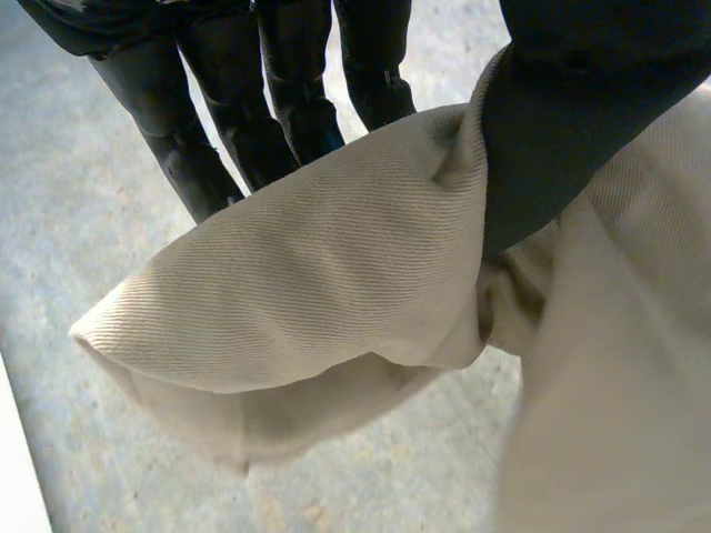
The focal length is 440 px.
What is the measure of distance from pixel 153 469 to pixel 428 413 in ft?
1.33

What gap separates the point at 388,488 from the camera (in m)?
0.60

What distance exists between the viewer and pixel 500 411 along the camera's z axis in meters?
0.63

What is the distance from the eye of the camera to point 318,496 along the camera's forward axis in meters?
0.60

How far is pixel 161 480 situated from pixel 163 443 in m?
0.05

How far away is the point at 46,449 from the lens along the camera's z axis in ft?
2.11

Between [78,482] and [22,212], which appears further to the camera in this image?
[22,212]

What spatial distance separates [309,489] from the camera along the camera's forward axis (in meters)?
0.60

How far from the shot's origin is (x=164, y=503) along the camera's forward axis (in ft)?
1.99

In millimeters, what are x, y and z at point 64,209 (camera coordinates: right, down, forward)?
(-533, -112, 790)

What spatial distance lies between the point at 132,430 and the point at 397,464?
395mm

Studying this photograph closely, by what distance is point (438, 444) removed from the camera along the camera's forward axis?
24.19 inches

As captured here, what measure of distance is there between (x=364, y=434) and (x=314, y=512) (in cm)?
12.1

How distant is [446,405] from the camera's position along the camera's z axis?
2.079ft

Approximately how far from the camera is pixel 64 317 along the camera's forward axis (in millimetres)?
718

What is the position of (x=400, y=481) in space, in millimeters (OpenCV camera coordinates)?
(61, 292, 599)

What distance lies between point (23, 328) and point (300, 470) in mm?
518

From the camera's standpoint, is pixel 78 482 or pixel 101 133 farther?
pixel 101 133

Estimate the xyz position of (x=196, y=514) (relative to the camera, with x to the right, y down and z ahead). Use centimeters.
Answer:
(-22.2, 33.9, 59.8)

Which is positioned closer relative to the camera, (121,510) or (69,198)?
(121,510)

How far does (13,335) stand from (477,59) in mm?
966
